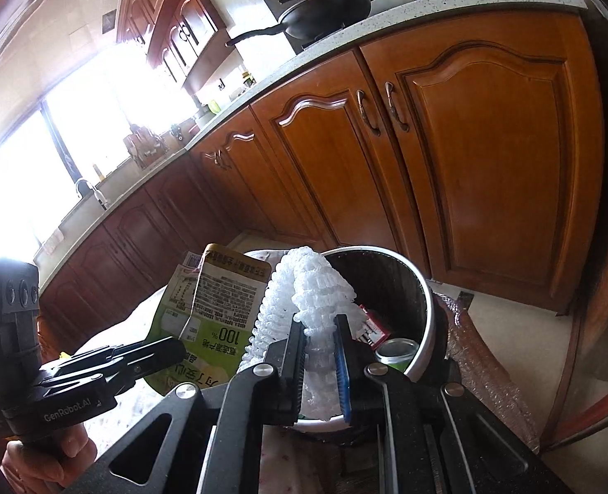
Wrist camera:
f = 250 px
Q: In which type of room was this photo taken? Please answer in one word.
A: Kitchen
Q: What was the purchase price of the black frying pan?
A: The photo cannot show this.
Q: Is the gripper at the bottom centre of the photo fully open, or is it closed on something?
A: Closed on bubble wrap.
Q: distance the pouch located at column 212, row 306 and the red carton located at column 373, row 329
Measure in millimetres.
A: 169 mm.
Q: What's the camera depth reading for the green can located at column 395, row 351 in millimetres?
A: 236 mm.
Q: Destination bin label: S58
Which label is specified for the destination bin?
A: S58
